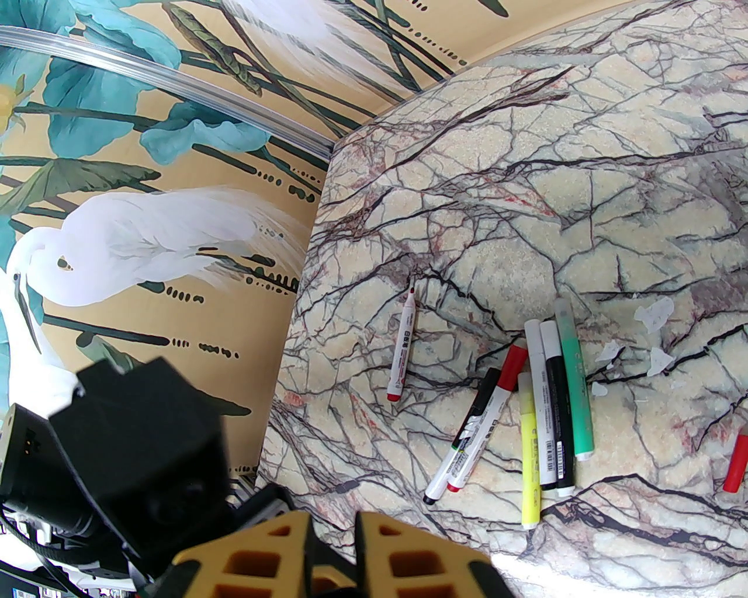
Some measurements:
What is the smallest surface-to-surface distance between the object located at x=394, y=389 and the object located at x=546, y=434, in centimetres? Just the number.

15.2

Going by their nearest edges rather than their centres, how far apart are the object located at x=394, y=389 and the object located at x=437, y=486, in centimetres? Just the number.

9.8

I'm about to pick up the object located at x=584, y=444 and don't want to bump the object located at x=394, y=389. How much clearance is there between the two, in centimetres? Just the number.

17.7

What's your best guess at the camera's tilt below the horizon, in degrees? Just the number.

36

